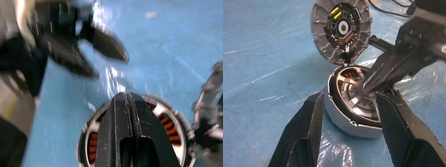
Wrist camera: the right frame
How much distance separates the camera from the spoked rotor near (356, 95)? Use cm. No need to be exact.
Depth: 15 centimeters.
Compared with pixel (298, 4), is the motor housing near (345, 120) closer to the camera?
Yes.
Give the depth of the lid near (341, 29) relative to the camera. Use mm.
About 164 millimeters from the camera.
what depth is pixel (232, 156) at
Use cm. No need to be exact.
Roughly 11 centimeters from the viewpoint.
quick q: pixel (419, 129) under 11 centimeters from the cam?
Yes.
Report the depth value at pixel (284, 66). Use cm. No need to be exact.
19 centimeters, roughly.
